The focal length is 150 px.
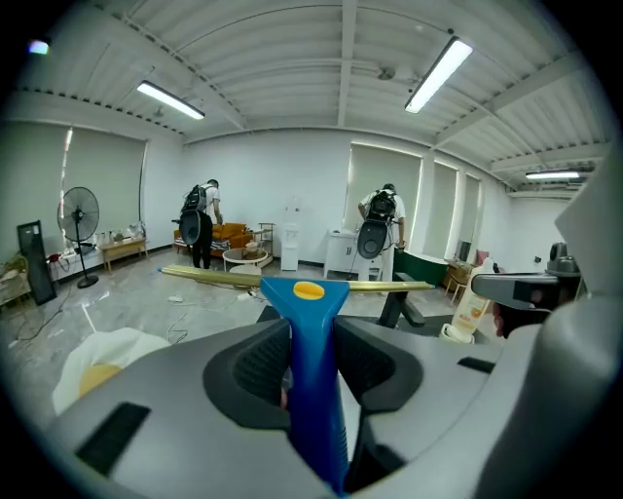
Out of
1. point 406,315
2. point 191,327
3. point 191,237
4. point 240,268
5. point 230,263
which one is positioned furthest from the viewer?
point 230,263

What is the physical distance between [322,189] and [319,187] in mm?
70

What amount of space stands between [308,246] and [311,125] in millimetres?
2432

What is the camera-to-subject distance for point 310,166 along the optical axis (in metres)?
2.739

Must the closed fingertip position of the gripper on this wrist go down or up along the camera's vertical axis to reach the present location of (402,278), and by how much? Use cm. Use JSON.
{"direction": "down", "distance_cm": 3.4}

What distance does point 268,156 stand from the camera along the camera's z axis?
2754 millimetres

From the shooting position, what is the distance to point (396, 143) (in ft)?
8.075

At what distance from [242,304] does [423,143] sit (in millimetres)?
4170

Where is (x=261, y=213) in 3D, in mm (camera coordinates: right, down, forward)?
(-1070, -742, 3040)

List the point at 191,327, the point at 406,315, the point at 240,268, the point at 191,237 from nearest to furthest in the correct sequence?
the point at 406,315
the point at 191,327
the point at 191,237
the point at 240,268

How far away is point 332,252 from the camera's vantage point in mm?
2533

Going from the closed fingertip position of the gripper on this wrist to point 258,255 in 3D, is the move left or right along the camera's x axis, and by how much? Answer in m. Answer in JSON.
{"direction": "left", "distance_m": 0.782}

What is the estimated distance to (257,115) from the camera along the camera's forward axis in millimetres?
2258

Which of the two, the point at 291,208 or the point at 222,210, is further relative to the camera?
the point at 222,210

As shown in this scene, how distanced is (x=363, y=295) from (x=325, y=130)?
126.11 inches

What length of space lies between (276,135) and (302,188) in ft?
4.277

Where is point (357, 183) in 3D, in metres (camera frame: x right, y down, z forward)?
(0.943, -1.314, 2.784)

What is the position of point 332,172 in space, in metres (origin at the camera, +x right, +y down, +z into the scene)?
(0.421, -1.501, 2.734)

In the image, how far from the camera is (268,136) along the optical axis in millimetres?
2652

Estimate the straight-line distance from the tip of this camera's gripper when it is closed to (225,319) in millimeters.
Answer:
1659

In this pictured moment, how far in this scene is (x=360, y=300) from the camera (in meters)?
1.980

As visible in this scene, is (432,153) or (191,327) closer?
(191,327)

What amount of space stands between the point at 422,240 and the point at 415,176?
1.404 metres

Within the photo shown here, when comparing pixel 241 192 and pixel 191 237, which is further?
pixel 241 192

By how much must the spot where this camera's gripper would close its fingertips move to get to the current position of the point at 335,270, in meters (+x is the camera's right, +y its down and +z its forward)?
(0.426, 0.343, 2.507)

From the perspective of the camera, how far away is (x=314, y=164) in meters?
2.722

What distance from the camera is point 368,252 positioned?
178.5 centimetres
